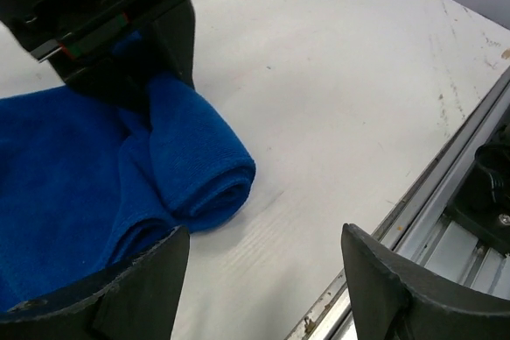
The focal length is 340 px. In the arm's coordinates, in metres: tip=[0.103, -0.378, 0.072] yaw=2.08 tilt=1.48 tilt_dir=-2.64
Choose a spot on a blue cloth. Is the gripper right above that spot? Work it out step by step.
Blue cloth: pixel (100, 178)
Going straight down, the gripper lands at: (255, 283)
Offset right in the image ≈ -0.097 m
Offset up in the image ≈ 0.051 m
Image right, in the arm's axes = (cos(yaw), sin(yaw)) = (cos(2.08), sin(2.08)) = (-0.487, 0.873)
Image up, in the arm's axes = (-sin(yaw), cos(yaw)) = (-0.873, -0.487)
Move = offset right × image right + offset up × image up = -0.097 × (-0.487, 0.873) + 0.051 × (-0.873, -0.487) = (0.003, -0.110) m
Goal = tip + move = (0.103, -0.378) + (0.003, -0.110) = (0.106, -0.488) m
Length of the move = √(0.003² + (-0.110)²) = 0.110 m
Lined up (within 0.02 m)? 0.110 ≥ 0.02, so no
